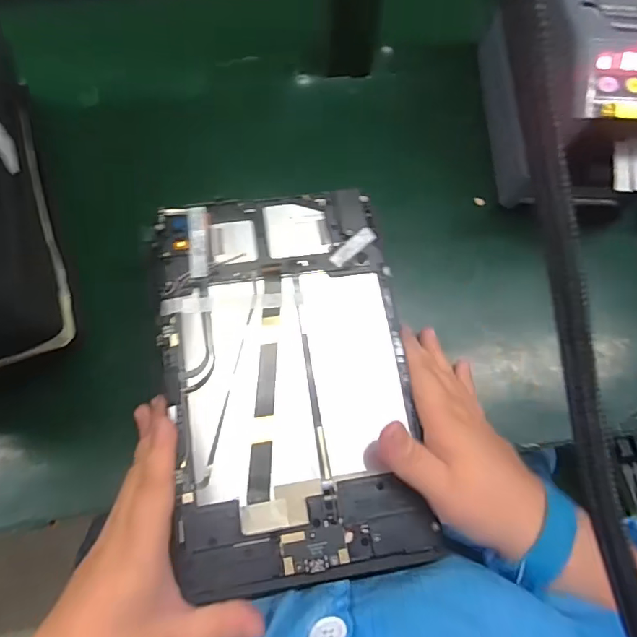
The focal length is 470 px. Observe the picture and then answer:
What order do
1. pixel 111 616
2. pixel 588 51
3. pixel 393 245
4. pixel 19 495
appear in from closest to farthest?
pixel 111 616 < pixel 588 51 < pixel 19 495 < pixel 393 245

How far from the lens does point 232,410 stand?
28.6 cm

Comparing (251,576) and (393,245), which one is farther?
(393,245)

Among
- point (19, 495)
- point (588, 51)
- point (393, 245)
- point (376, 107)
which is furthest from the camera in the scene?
point (376, 107)

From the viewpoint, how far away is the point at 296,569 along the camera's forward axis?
0.258m

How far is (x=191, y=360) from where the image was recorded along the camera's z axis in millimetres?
292

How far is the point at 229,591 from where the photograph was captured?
0.253 m

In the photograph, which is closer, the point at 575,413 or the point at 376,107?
the point at 575,413

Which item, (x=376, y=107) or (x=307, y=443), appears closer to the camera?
(x=307, y=443)

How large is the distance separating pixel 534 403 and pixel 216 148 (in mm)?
382

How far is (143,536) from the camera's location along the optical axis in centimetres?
24.0

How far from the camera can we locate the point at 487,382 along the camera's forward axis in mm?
347

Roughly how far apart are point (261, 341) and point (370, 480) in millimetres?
107

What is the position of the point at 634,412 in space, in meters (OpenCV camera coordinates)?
(0.230, 0.068, 0.345)

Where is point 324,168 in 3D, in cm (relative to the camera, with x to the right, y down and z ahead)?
(0.6, -14.7, 46.6)

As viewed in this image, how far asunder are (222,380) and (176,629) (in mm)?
128

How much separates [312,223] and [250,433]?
0.147m

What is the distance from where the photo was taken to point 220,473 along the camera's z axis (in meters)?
0.274

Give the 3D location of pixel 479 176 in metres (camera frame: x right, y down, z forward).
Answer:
(0.137, -0.121, 0.406)

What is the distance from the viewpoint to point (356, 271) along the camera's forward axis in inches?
12.59

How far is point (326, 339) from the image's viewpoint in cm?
30.6

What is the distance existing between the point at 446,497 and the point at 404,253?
0.670 feet

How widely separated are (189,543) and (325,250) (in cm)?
19.5
